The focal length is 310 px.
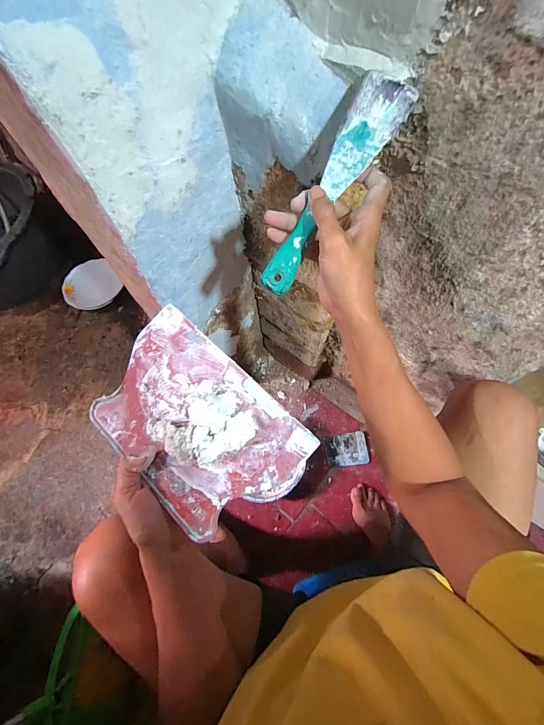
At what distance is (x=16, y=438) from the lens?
850mm

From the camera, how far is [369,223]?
267 millimetres

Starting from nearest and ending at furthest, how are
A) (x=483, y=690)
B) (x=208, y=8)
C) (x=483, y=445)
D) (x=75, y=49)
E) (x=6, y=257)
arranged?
(x=483, y=690) < (x=75, y=49) < (x=208, y=8) < (x=483, y=445) < (x=6, y=257)

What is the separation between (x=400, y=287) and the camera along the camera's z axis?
0.444m

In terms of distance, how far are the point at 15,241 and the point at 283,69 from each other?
3.397 ft

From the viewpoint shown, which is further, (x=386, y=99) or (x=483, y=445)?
(x=483, y=445)

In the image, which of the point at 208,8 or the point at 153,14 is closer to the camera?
the point at 153,14

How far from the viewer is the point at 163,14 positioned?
251mm

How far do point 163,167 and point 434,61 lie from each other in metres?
0.256

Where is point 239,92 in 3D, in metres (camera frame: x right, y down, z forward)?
(-0.033, -0.271, 0.310)

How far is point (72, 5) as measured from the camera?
209 mm

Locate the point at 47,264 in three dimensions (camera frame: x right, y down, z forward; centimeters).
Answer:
(-77.5, -33.8, 106.6)

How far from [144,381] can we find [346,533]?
2.063 feet

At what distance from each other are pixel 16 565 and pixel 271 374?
2.410ft

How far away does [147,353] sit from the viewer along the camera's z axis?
0.323 metres

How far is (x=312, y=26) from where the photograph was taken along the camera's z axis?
277 mm

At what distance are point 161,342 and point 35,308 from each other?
1.022 meters

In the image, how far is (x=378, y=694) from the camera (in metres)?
0.226

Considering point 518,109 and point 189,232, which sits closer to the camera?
point 518,109

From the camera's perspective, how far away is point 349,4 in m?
0.250

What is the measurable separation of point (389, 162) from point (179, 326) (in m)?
0.278

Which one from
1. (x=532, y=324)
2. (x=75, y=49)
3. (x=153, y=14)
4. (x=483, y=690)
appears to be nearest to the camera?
(x=483, y=690)

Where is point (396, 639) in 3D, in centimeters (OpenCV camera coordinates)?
(10.5, 23.4, 26.1)
